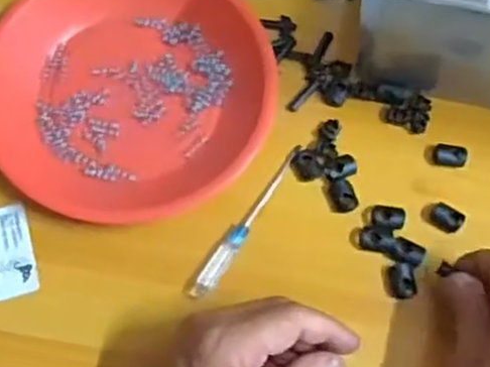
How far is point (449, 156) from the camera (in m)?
0.488
